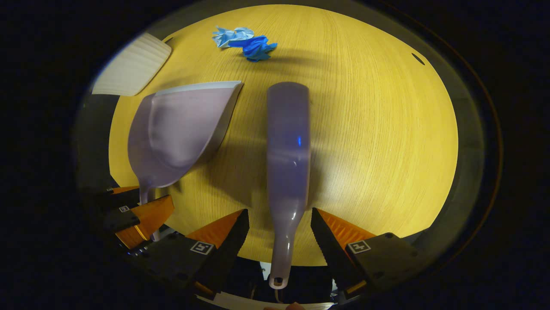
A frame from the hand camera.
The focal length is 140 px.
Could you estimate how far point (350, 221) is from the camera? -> 16.4 cm
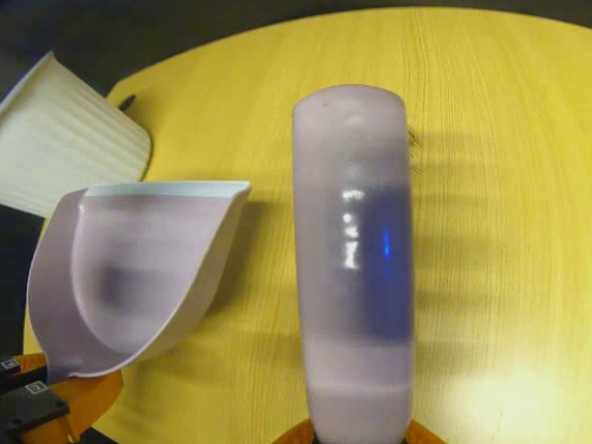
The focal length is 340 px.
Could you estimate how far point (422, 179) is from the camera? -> 27.7 cm
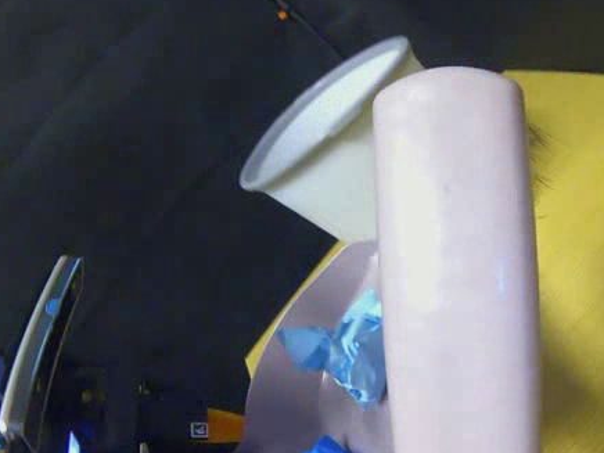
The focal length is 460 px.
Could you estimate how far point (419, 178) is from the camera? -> 9.1 cm
